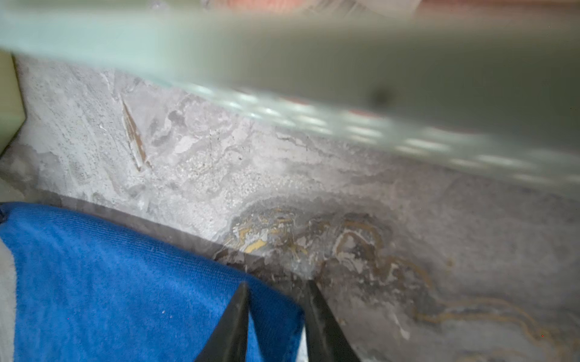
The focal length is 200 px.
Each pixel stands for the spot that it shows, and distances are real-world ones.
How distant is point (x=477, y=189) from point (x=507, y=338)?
That's roughly 1.9 inches.
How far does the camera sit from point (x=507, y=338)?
Depth: 2.8 inches.
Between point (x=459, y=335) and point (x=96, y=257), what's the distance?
Looks like 8.4 inches.
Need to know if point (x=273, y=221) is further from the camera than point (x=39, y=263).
No
